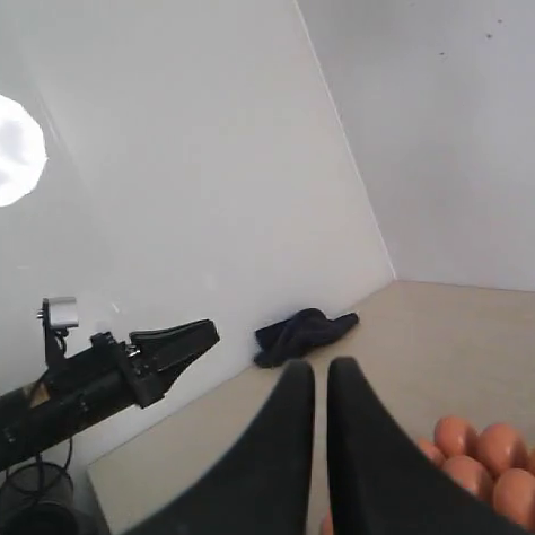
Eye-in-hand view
### The dark cloth length? Answer in cm. Roughly is fine. Digits only.
19

### Say which is more distant from the camera: the brown eggs or the dark cloth.
dark cloth

